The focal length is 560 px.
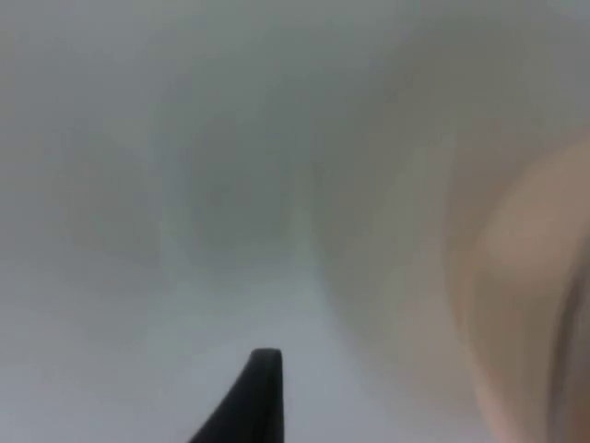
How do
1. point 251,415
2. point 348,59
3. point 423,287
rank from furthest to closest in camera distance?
1. point 423,287
2. point 348,59
3. point 251,415

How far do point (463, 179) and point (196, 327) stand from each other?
98 mm

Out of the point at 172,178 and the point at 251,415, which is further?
the point at 172,178

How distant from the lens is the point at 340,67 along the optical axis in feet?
0.546

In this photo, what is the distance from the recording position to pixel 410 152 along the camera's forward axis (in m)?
0.179

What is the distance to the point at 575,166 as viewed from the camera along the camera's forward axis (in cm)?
20.4

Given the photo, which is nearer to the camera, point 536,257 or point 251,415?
point 251,415

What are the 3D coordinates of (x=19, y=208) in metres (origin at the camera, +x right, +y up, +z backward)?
(-0.069, 0.006, -0.141)

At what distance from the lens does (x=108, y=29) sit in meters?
0.143

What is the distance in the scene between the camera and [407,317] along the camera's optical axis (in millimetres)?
187

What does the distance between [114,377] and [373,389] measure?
82mm

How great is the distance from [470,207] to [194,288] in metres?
0.095

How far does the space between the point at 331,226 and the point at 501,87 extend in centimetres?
7.4

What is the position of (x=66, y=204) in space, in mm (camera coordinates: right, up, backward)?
(-59, 7, -145)

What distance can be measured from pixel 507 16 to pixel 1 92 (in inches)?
5.96

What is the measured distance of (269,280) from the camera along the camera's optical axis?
16.8cm

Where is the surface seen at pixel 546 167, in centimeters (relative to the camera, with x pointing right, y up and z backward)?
(8.6, 2.2, -19.9)

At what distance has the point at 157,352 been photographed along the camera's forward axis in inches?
6.23

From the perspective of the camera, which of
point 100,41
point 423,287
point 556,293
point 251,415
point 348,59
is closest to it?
point 251,415

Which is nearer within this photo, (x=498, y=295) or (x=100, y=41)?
(x=100, y=41)

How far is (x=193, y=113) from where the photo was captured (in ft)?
0.502

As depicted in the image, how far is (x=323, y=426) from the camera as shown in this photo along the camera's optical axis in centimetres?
18.1

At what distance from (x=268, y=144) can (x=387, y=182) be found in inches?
1.61
